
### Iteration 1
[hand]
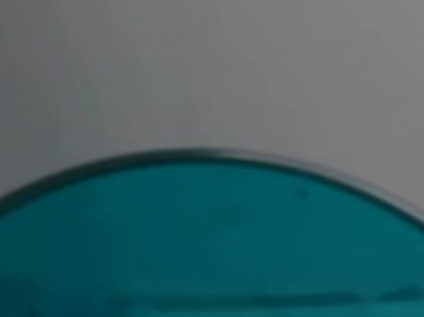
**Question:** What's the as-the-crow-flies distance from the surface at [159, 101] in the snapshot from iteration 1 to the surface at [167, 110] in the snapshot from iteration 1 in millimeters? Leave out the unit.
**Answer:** 5

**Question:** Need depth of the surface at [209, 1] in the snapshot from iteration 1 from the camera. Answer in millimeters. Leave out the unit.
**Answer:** 395


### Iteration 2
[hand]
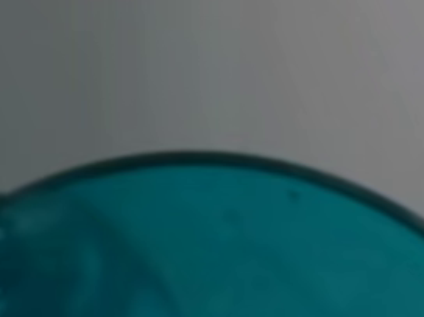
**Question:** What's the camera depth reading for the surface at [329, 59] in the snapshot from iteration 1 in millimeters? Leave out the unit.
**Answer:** 385


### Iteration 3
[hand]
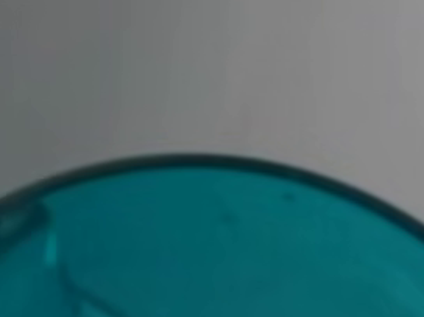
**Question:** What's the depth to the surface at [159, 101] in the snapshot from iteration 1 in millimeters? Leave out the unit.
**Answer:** 410


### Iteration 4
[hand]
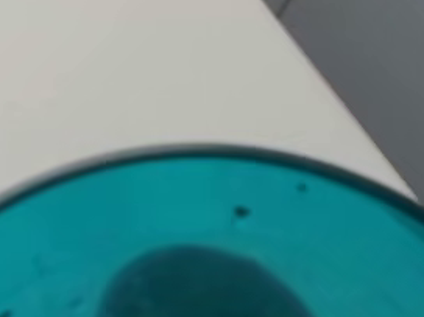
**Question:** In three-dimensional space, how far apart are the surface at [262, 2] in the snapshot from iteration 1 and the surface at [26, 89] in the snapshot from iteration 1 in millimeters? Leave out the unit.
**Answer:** 115

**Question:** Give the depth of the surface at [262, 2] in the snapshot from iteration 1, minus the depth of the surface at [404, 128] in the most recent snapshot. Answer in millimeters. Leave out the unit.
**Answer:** -275

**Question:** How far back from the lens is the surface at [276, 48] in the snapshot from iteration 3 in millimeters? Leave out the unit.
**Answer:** 411

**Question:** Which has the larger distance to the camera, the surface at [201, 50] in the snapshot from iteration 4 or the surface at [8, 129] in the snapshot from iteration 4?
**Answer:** surface at [201, 50] in the snapshot from iteration 4

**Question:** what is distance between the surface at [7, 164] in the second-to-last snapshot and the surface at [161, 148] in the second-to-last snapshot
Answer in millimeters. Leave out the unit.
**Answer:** 75

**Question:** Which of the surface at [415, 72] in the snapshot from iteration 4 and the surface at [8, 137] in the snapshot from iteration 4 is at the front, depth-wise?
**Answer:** surface at [8, 137] in the snapshot from iteration 4

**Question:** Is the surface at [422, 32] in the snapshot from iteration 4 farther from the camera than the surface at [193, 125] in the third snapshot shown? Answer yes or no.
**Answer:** yes

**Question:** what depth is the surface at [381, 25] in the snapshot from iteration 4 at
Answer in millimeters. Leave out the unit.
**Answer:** 659

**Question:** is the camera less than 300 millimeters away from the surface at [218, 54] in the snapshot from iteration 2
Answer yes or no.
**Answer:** no

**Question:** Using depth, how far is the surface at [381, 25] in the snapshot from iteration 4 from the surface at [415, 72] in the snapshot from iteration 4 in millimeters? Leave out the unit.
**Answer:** 41

